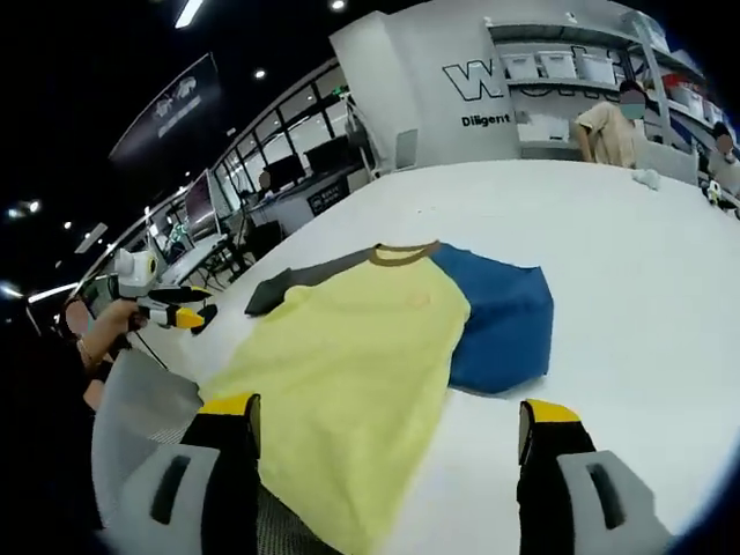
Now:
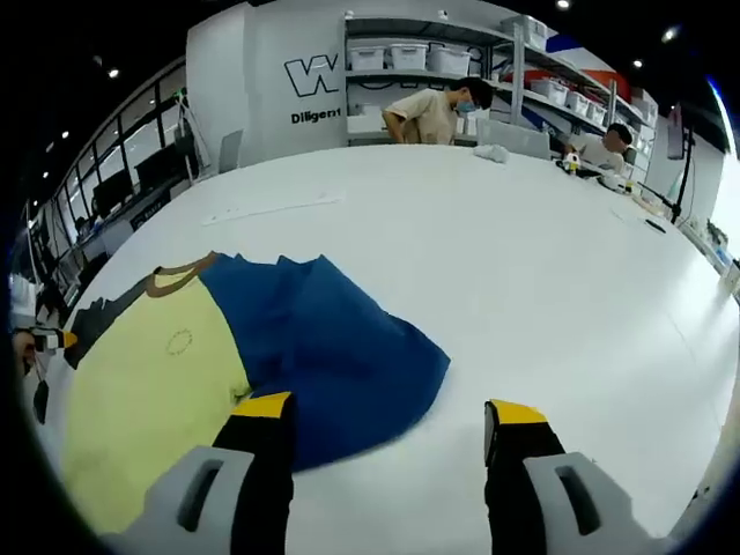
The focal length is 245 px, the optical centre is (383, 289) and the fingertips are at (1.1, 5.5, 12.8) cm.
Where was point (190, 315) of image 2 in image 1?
[425, 284]
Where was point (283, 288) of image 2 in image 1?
[506, 282]
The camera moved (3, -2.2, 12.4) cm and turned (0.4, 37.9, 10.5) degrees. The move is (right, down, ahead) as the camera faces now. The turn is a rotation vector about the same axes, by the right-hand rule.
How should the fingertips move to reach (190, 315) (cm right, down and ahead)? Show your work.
In image 1: (425, 284)
Lens distortion: too large to triangulate
Depth ≈ 18.9 cm
Right of the camera ≈ -19.6 cm
Down from the camera ≈ 2.6 cm
From the fingertips = (right, down, depth) - fingertips = (-19.6, 2.6, 18.9) - (1.1, 5.5, 12.8) = (-20.7, -2.9, 6.1) cm
Is that point where the fingertips would close? no
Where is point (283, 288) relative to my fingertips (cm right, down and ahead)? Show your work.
In image 1: (506, 282)
Lens distortion: too large to triangulate
Depth ≈ 21.0 cm
Right of the camera ≈ -9.1 cm
Down from the camera ≈ -0.1 cm
From the fingertips = (right, down, depth) - fingertips = (-9.1, -0.1, 21.0) - (1.1, 5.5, 12.8) = (-10.2, -5.6, 8.2) cm
Is that point where the fingertips would close? no
